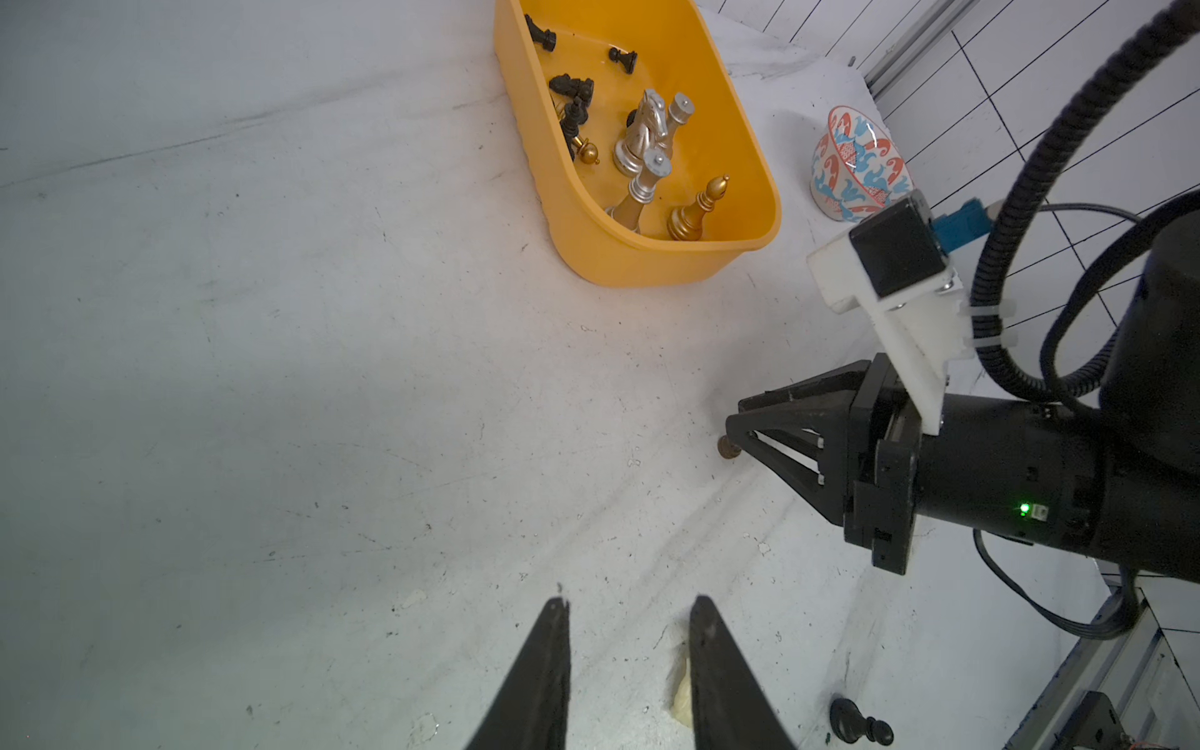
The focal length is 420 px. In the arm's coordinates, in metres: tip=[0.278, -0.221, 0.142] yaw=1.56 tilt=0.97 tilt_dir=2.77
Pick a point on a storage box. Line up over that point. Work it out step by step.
Storage box: at (616, 253)
Going straight down, the gripper lands at: (496, 593)
Gap right in the image ≈ 0.037 m
Gap up in the image ≈ 0.162 m
Image right, in the arm's axes = (cos(yaw), sin(yaw)) = (cos(1.56), sin(1.56)) = (0.011, 1.000)
Image up, in the arm's axes = (-sin(yaw), cos(yaw)) = (-1.000, 0.011)
Move = gap right * image right + gap up * image up = 0.037 * (0.011, 1.000) + 0.162 * (-1.000, 0.011) = (-0.162, 0.039) m
Target = tip + move = (0.278, -0.221) + (-0.162, 0.039) = (0.116, -0.182) m
Length of the move = sqrt((-0.162)^2 + 0.039^2) = 0.167 m
Lined up before moving (within 0.02 m)? 0.167 >= 0.02, so no
